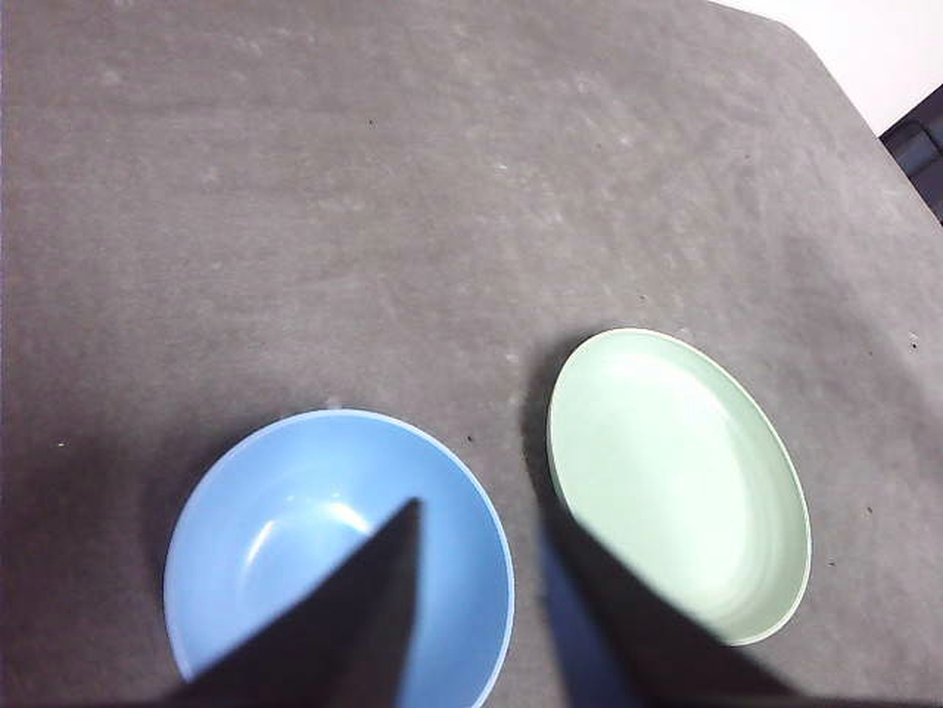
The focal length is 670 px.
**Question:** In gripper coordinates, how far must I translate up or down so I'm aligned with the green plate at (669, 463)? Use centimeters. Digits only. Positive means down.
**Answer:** 14.6

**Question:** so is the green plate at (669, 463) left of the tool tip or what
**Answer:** no

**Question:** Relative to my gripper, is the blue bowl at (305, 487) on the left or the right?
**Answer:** left

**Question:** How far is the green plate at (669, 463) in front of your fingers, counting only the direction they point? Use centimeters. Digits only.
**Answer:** 27.5

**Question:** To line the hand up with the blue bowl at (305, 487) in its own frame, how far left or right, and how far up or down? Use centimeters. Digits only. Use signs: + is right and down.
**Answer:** -8.2, 9.3

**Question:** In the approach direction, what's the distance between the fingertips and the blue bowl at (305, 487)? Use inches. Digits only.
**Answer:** 6.3

